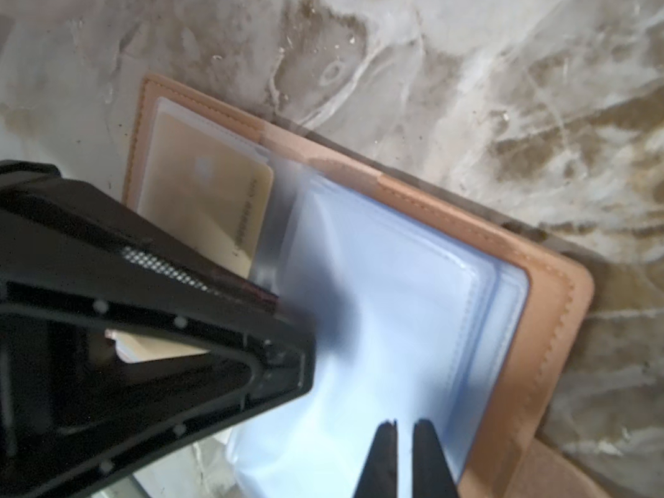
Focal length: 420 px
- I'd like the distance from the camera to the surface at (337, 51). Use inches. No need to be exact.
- 5 inches.
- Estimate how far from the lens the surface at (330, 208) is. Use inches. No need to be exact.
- 5 inches.
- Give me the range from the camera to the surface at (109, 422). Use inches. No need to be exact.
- 5 inches.
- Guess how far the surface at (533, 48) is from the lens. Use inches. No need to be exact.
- 3 inches.
